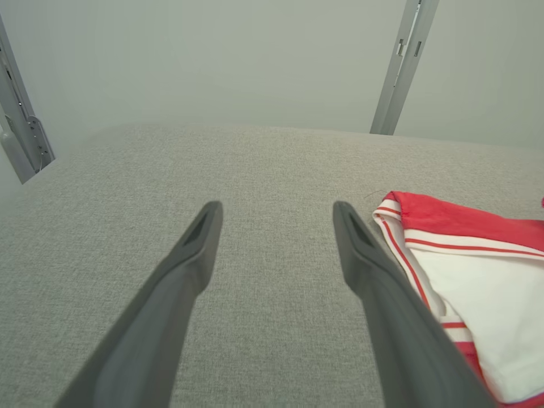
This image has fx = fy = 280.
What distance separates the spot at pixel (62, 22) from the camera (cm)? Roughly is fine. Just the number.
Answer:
62
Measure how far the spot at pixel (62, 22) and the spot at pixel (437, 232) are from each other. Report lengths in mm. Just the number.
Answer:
887
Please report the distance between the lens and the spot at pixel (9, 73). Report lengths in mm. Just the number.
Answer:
655
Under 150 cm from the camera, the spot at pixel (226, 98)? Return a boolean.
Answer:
true
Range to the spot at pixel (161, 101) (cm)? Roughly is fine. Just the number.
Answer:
74
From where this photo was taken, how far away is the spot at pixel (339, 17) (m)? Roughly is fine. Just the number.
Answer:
0.63
